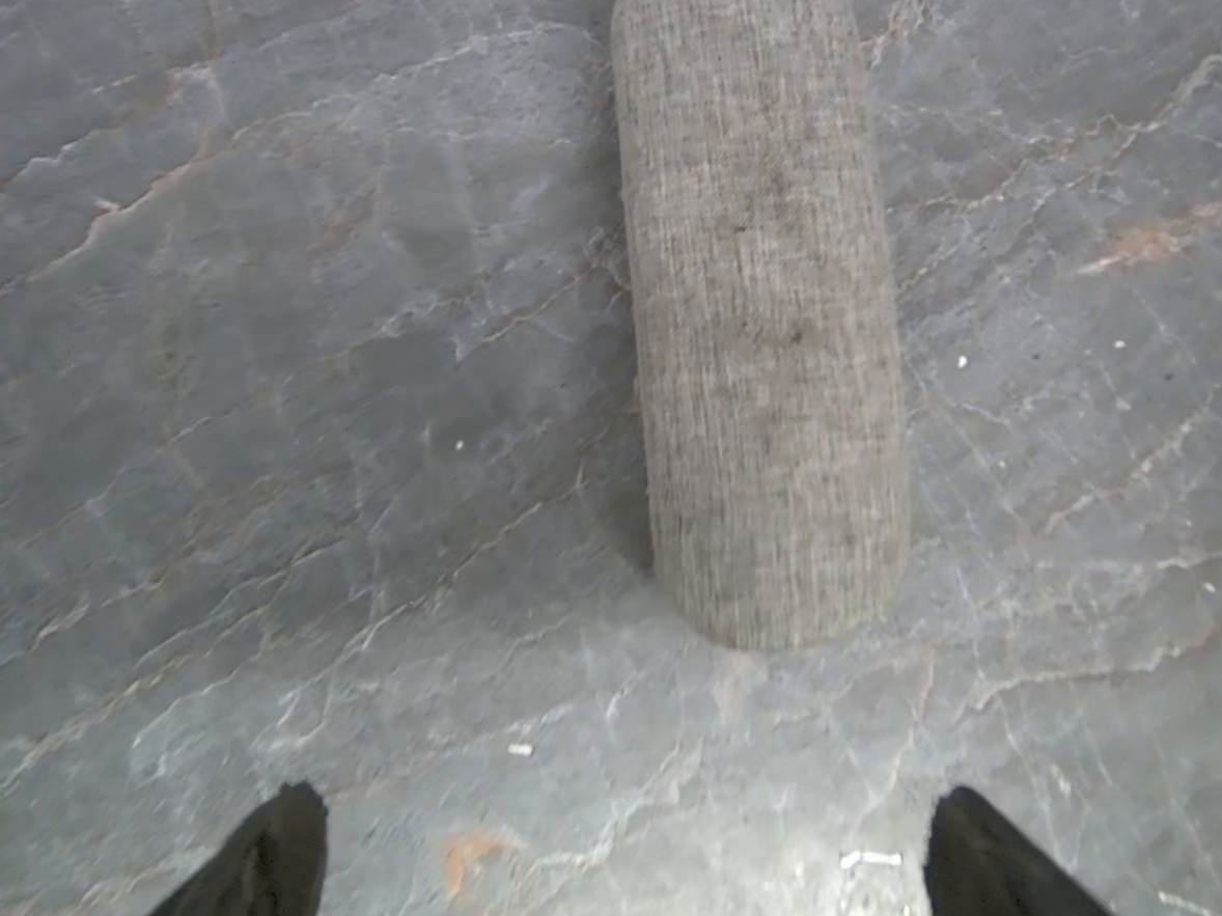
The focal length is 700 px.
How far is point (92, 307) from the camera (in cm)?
17.6
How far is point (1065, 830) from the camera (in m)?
0.181
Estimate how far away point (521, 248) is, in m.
0.187
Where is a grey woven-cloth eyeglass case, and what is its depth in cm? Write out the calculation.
Location: (746, 146)
Edge pixels: (634, 300), (891, 279)
Size in pixels = √((891 − 634)² + (300 − 279)²) = 258 px
True size ≈ 5.9 cm
Depth = focal length × true size ÷ size in pixels = 700 × 5.9 ÷ 258 = 16.0 cm
